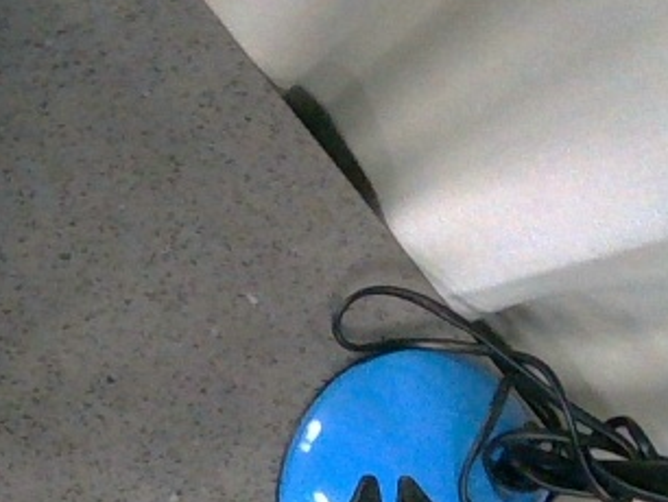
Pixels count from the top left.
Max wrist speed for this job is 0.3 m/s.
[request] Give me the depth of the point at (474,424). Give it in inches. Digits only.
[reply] 14.9
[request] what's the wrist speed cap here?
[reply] The wrist speed cap is 0.3 m/s.
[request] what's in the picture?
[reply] A shiny blue rounded object with a bundle of black cable over it, on a speckled grey surface next to a draped white cloth.
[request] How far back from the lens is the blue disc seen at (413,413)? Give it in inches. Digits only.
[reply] 14.7
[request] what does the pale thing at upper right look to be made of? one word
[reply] fabric
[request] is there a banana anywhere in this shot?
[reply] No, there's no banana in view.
